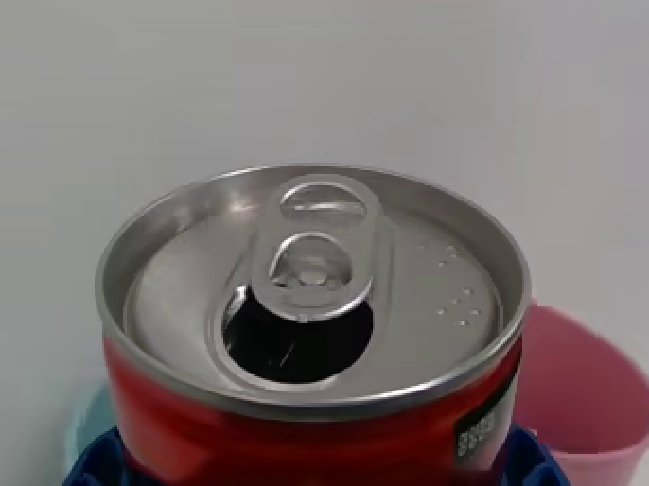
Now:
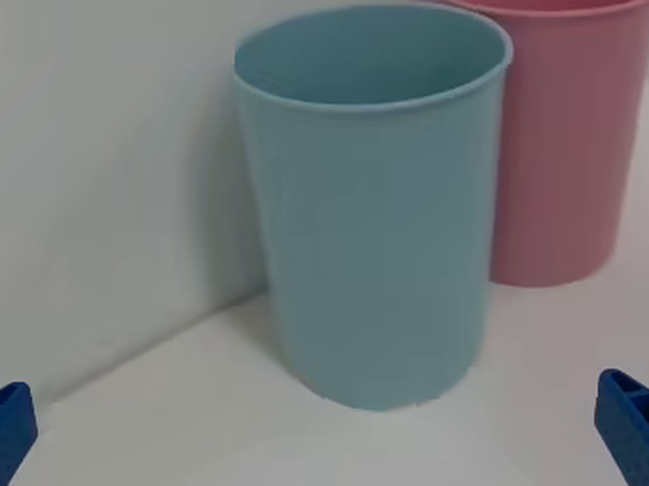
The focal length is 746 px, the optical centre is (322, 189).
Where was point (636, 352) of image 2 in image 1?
out of view
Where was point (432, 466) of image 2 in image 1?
out of view
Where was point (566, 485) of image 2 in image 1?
out of view
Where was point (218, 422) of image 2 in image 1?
out of view
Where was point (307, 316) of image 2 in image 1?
out of view
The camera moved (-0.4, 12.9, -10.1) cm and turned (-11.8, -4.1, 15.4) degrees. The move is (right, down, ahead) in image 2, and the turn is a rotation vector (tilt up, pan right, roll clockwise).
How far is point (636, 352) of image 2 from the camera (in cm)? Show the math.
Same point in image 1: out of view, so can't triangulate
Estimated depth ≈ 50.9 cm
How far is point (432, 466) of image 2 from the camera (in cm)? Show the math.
Same point in image 1: out of view, so can't triangulate
Estimated depth ≈ 44.1 cm
